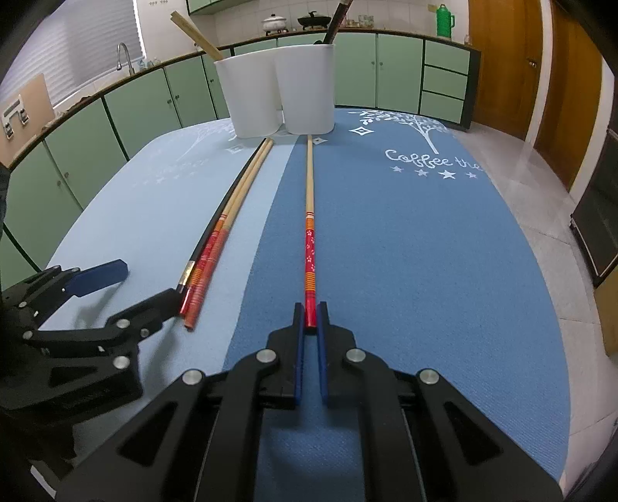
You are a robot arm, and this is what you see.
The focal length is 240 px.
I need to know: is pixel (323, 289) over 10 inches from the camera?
No
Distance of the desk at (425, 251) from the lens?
Approx. 5.8 inches
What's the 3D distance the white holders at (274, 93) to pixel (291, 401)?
Approx. 12.2 inches
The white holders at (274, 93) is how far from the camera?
Approx. 9.7 inches
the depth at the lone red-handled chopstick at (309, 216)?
Approx. 6.8 inches
